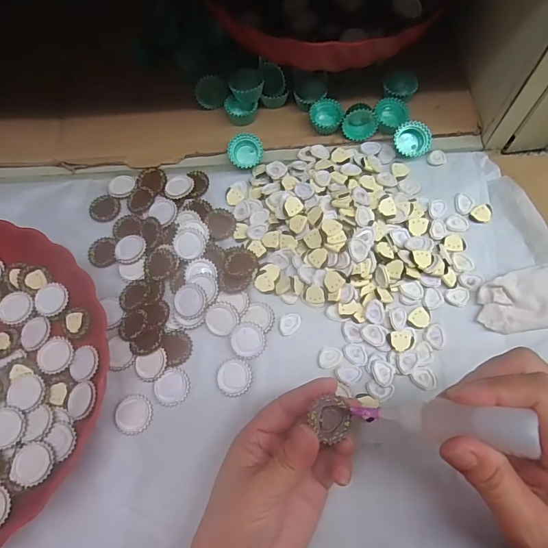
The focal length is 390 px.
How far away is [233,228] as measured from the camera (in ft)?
1.161

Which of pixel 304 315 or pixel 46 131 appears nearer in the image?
pixel 304 315

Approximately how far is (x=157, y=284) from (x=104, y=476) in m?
0.148

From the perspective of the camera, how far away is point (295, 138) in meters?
0.386

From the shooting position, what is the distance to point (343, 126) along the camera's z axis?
0.374 m

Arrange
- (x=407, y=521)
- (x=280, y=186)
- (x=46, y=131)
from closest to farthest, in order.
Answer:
(x=407, y=521) < (x=280, y=186) < (x=46, y=131)

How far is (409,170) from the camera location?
36.6cm

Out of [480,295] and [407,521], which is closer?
[407,521]

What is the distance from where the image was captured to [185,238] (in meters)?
0.335

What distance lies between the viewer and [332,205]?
0.331 meters

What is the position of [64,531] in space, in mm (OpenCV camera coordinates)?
(-145, 179, 274)

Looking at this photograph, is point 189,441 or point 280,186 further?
point 280,186

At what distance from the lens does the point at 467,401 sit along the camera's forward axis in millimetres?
192

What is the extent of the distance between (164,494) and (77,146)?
1.068 feet

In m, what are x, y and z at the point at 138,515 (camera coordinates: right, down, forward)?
(-0.096, 0.171, 0.280)

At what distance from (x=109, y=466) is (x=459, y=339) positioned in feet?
0.921

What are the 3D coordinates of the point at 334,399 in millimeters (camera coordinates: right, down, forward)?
(38, 78, 246)

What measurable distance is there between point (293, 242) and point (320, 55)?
156mm

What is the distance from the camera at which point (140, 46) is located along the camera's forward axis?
413 millimetres

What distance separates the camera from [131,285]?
338 mm

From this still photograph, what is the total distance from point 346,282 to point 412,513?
16.9 cm

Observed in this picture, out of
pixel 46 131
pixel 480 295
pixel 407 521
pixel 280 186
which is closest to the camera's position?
pixel 407 521

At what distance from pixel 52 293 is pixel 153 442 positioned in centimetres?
14.9
